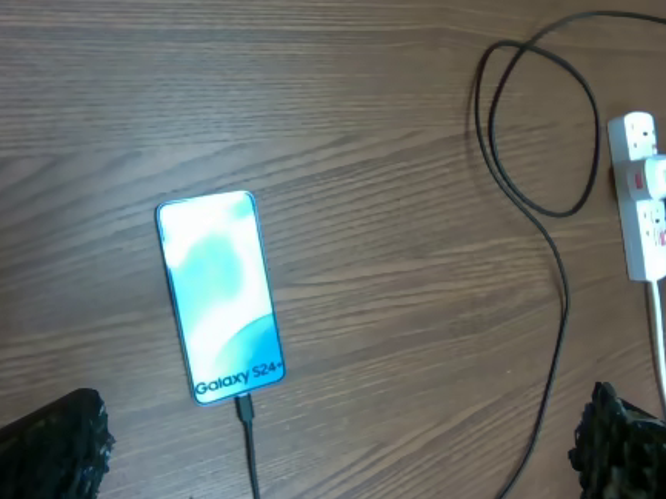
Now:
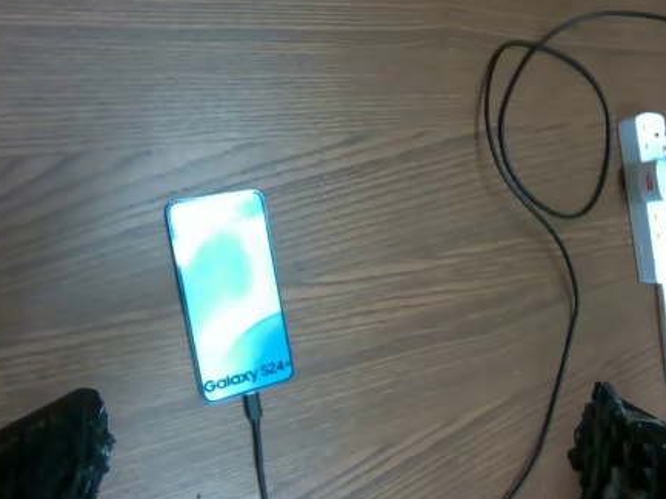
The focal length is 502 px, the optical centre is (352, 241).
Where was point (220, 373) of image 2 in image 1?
[212, 375]
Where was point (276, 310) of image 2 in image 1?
[267, 311]
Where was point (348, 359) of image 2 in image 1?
[340, 359]
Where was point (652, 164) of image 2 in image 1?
[641, 162]
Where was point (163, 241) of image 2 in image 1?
[154, 242]
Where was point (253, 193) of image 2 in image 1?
[243, 194]
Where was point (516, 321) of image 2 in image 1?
[507, 319]
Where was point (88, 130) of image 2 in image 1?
[77, 131]
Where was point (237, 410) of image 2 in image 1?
[229, 412]
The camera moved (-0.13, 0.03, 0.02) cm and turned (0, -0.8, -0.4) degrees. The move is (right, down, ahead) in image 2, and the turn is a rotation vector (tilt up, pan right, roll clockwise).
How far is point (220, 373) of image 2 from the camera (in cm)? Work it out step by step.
Match in image 1: (212, 375)
Lens distortion: small
Corrected for the turn = (212, 375) rotated by (0, 0.8, 0.4) degrees = (219, 374)
Shift in x = 219 - 220 = -1 px, too small to triangulate
Estimated depth ≈ 38.9 cm
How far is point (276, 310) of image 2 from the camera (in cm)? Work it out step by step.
Match in image 1: (267, 311)
Lens distortion: small
Corrected for the turn = (267, 311) rotated by (0, 0.8, 0.4) degrees = (274, 310)
Shift in x = 274 - 276 = -2 px, too small to triangulate
Estimated depth ≈ 40.8 cm
